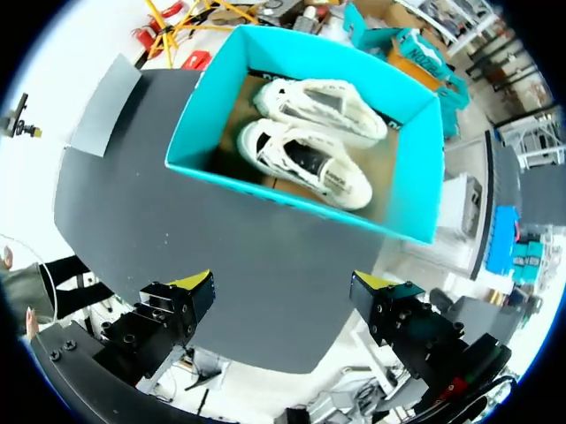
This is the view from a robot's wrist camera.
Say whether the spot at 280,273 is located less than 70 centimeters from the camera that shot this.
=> yes
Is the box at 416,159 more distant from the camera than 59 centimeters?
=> no
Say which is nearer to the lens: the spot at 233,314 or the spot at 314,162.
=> the spot at 314,162
